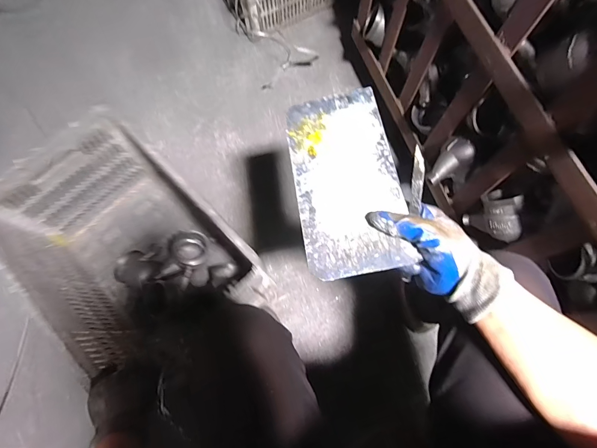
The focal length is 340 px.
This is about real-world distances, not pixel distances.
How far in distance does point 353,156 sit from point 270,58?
0.760 meters

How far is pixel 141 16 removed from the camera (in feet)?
3.623

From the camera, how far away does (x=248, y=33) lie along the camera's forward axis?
3.378 feet

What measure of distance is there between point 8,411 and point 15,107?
2.586 feet

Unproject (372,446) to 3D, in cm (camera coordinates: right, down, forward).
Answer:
(15.4, 45.6, 68.7)

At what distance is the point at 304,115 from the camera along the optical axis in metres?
0.439

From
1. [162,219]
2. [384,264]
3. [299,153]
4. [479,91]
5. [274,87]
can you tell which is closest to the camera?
[384,264]

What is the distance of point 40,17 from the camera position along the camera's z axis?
108.3cm

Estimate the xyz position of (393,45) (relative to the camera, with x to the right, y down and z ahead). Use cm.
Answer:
(21.4, -40.1, 75.2)

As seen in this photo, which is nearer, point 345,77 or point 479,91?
point 479,91

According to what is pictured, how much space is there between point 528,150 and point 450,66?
10.95 inches

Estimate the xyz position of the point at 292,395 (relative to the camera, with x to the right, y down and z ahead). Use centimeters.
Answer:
(-0.6, 18.3, 36.2)

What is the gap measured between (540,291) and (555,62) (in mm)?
281

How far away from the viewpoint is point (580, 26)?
397 mm

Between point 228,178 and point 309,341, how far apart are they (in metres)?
0.468

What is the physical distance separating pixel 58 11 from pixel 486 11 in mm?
1249

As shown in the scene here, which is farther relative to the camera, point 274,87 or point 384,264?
point 274,87

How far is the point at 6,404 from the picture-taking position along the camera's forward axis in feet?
2.444

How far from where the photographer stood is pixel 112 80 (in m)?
1.030

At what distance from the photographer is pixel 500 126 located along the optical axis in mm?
530

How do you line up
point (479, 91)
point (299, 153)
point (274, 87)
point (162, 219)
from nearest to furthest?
point (299, 153) → point (479, 91) → point (162, 219) → point (274, 87)

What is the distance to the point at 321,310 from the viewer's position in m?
0.804

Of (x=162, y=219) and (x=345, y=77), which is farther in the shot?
(x=345, y=77)
